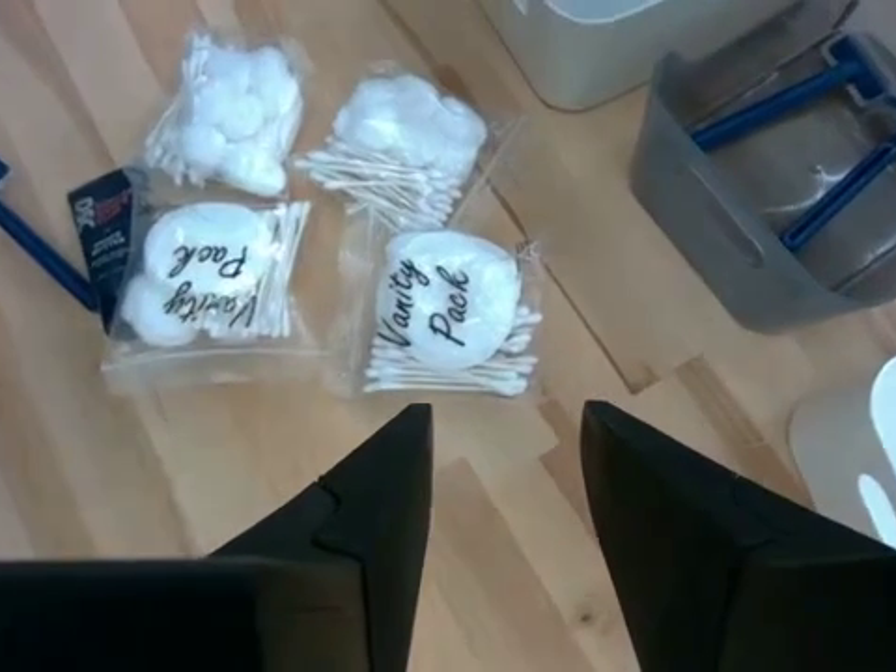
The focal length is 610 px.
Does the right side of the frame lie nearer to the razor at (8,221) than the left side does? no
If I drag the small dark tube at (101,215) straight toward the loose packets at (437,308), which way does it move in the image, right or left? right
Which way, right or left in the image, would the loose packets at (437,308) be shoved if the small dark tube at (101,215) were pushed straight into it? right
